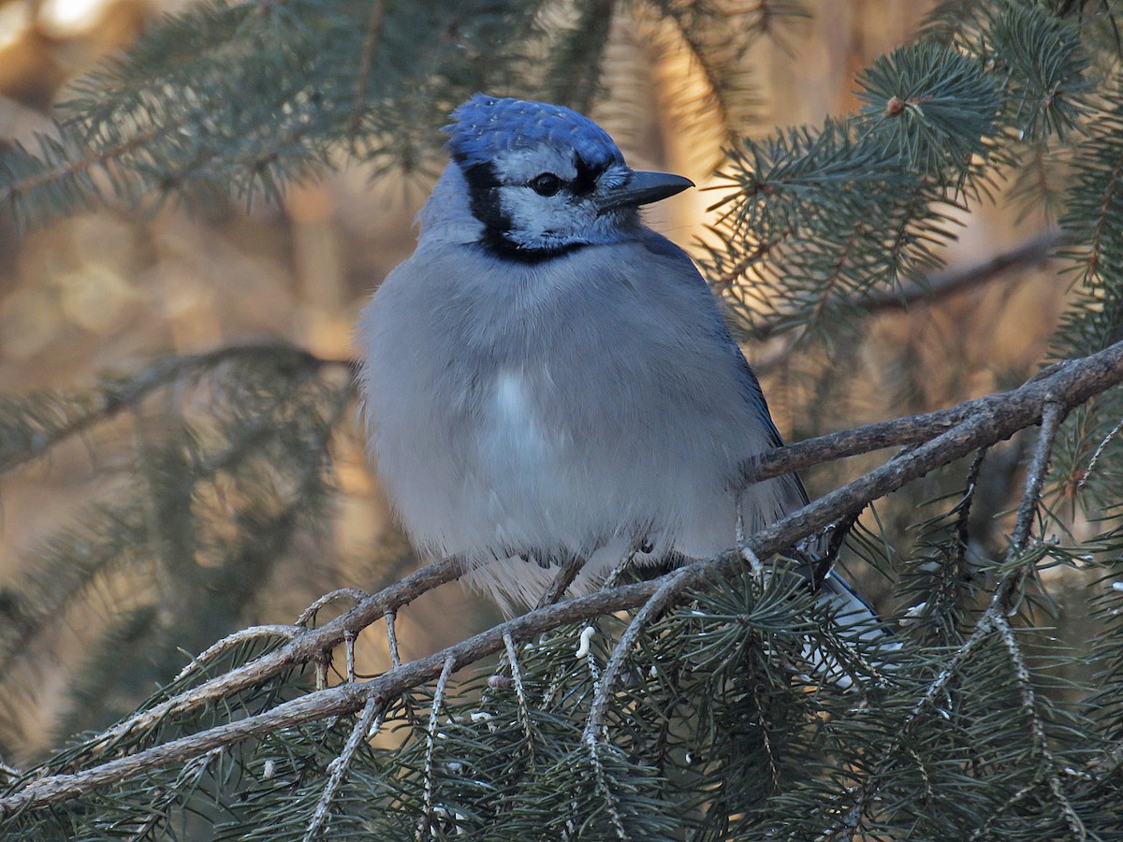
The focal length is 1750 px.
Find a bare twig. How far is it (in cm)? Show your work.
Pixel: (286, 652)
Edges: (94, 750), (459, 565)
Apparent size = √((459 − 94)² + (750 − 565)²) = 409 px
True size ≈ 10.5 cm
Depth = focal length × true size / apparent size = 1750 × 10.5 / 409 = 44.9 cm
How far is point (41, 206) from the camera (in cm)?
56.7
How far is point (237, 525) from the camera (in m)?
0.620
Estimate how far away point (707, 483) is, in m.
0.527
